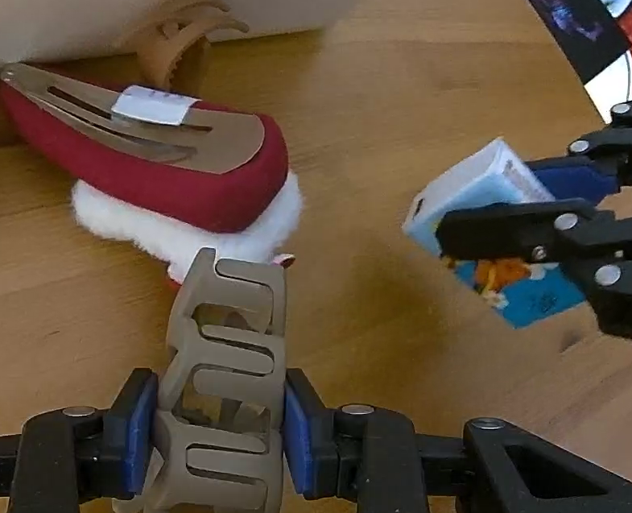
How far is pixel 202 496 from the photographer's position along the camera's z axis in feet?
0.369

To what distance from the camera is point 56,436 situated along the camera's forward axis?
8.7 cm

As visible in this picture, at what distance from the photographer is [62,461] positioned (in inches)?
3.15

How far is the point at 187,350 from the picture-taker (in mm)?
127

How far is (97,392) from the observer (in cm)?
16.8

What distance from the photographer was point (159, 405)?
0.401ft

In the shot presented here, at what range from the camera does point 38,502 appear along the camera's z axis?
0.226ft
